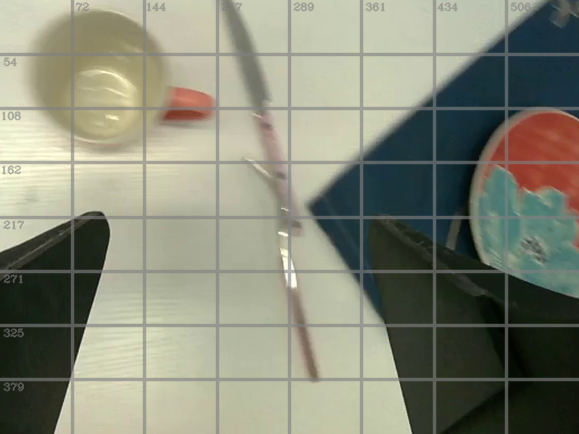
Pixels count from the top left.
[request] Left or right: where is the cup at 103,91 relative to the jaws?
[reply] Left, no doubt.
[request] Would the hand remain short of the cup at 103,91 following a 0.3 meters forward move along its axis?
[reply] No.
